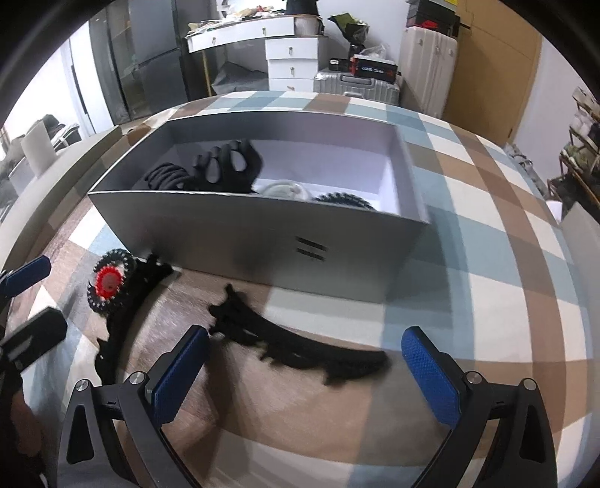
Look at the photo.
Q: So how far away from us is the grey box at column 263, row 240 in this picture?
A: 9.7 cm
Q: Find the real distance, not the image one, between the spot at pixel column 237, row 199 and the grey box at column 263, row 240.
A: 2.3 cm
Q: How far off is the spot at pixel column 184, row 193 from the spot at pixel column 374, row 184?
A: 13.5 cm
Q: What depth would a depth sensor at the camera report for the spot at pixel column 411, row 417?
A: 8.8 cm
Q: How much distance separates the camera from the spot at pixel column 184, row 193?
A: 8.1 cm
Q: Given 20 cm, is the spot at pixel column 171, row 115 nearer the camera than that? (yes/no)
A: No
